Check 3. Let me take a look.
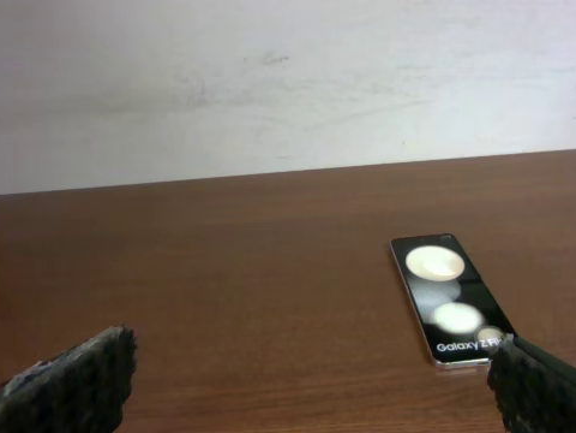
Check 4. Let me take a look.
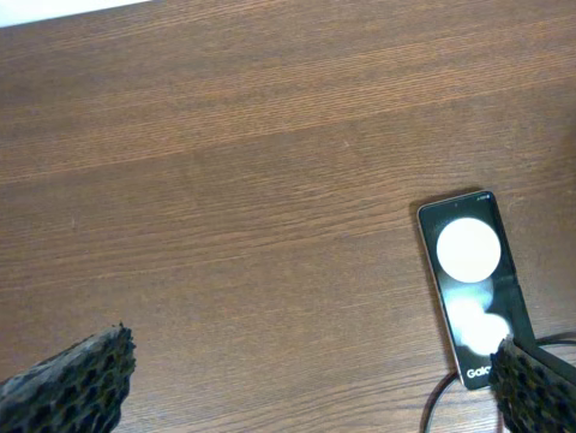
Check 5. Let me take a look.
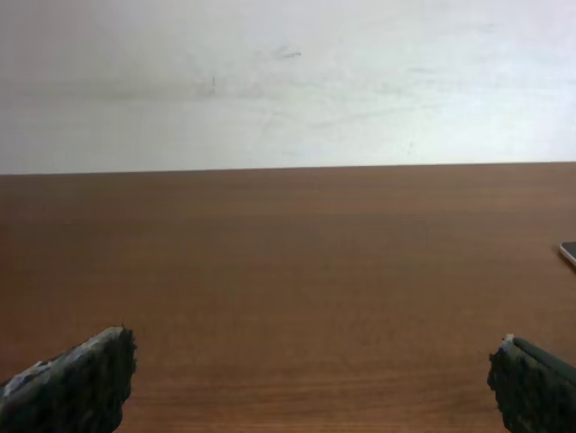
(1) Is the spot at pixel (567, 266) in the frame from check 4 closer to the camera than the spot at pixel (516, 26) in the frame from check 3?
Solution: Yes.
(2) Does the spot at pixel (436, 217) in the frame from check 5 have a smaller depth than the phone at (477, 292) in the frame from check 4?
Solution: No.
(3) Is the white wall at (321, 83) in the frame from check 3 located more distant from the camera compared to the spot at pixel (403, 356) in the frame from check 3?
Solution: Yes.
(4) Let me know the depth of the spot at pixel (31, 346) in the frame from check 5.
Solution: Around 339 mm.
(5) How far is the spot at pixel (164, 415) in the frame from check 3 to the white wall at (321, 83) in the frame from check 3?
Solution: Around 454 mm.
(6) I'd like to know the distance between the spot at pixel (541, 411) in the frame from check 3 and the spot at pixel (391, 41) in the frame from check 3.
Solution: Around 539 mm.
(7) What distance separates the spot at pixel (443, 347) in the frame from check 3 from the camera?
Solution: Around 288 mm.
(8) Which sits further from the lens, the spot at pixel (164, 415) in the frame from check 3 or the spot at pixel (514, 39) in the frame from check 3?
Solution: The spot at pixel (514, 39) in the frame from check 3.
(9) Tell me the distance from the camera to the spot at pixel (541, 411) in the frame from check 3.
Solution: Around 76 mm.
